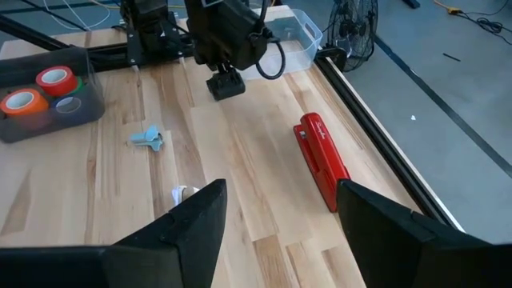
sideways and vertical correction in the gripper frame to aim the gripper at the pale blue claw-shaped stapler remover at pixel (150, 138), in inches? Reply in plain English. The sideways and vertical offset from the gripper's axis to the pale blue claw-shaped stapler remover at pixel (150, 138) is 8.1 in left and 3.7 in down.
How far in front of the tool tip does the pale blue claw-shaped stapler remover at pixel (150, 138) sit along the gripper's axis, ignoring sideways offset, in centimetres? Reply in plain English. Counting only the direction the gripper points, the pale blue claw-shaped stapler remover at pixel (150, 138) is ahead of the jaw tips by 33.1 cm.
